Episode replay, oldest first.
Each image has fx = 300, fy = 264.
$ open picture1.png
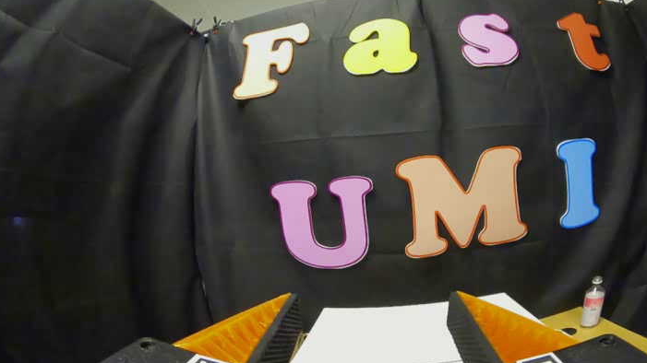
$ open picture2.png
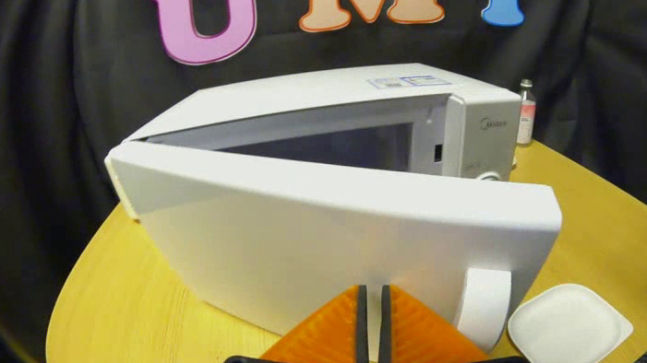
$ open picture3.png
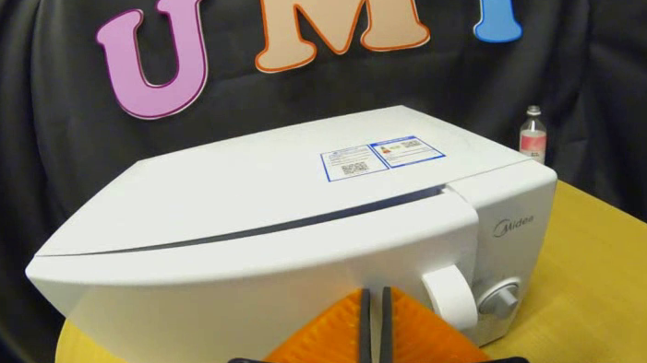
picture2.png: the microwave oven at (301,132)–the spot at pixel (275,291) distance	6.2 inches
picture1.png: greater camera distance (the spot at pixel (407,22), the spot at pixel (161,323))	The spot at pixel (407,22)
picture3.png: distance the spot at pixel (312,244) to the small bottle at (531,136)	22.6 inches
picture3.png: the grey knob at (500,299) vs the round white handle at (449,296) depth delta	1.6 inches
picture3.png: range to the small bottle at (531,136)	19.4 inches
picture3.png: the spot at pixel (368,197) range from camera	6.3 inches
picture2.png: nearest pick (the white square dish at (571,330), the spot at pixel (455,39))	The white square dish at (571,330)
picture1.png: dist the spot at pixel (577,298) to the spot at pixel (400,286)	23.7 inches
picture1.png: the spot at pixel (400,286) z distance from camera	29.2 inches
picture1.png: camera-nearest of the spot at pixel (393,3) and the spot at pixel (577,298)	The spot at pixel (577,298)
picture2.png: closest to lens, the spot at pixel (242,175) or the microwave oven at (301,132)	The spot at pixel (242,175)
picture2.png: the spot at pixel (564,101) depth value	27.6 inches
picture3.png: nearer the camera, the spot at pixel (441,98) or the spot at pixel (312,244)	The spot at pixel (312,244)
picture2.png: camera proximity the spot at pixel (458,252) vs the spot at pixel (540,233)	The spot at pixel (540,233)
